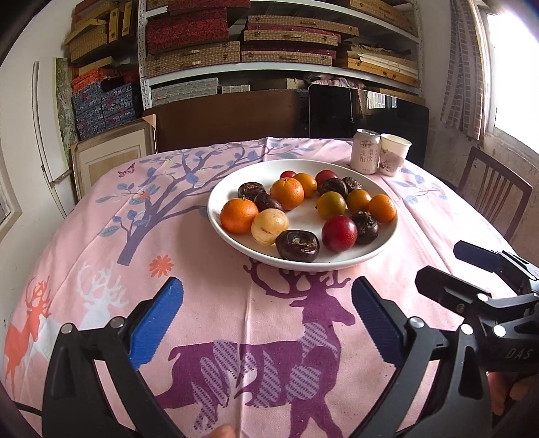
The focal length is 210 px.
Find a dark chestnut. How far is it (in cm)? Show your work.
Position in the image: (296, 245)
Edges: (275, 243), (319, 247)
Size in the image = sqrt((319 - 275)^2 + (247 - 243)^2) = 44 px
Real size: about 4.4 cm
Distance from the camera = focal length * real size / size in the image = 210 * 4.4 / 44 = 21.0 cm
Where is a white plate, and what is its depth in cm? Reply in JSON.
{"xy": [266, 172], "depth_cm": 35.2}
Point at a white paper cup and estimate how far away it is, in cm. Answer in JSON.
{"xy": [395, 146], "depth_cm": 34.9}
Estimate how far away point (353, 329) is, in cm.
15.4
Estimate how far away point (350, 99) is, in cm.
95.4
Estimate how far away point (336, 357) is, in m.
0.135
